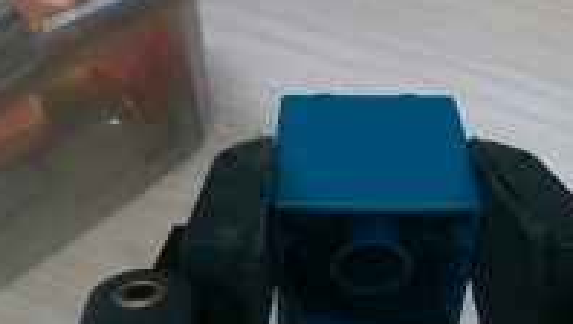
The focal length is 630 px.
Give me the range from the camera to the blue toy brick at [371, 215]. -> The blue toy brick at [371, 215] sits about 91 millimeters away.
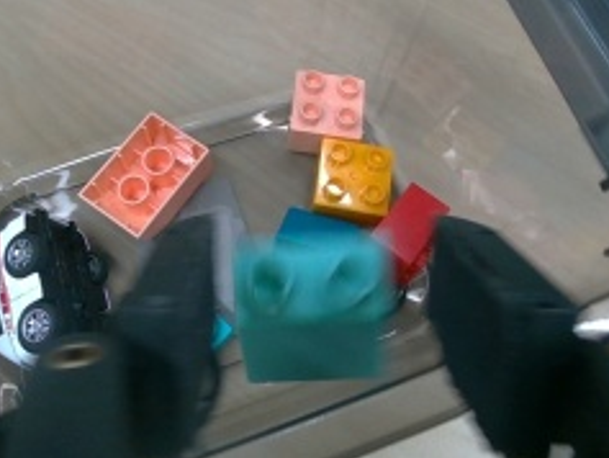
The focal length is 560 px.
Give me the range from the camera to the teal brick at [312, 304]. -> The teal brick at [312, 304] sits about 93 millimeters away.
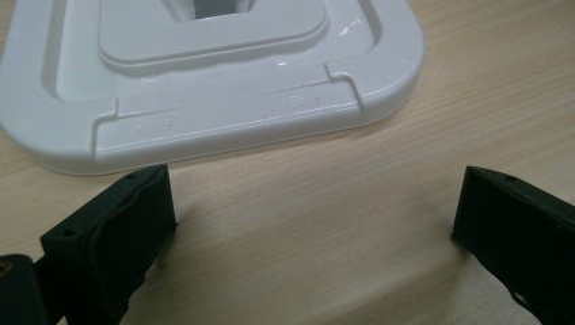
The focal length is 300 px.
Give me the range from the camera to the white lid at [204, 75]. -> The white lid at [204, 75] sits about 119 millimeters away.
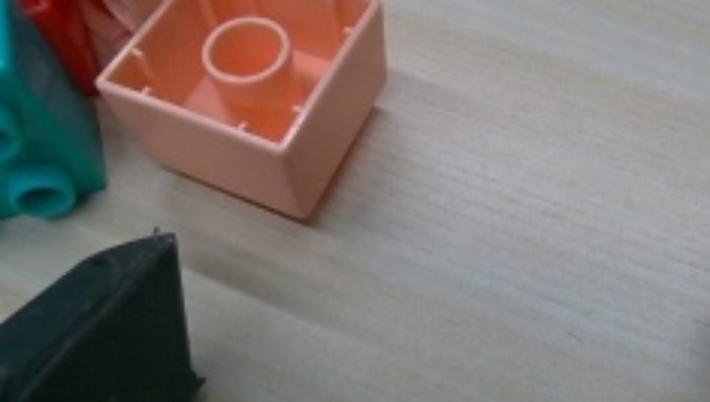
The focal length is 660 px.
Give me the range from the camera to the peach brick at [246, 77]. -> The peach brick at [246, 77] sits about 109 millimeters away.
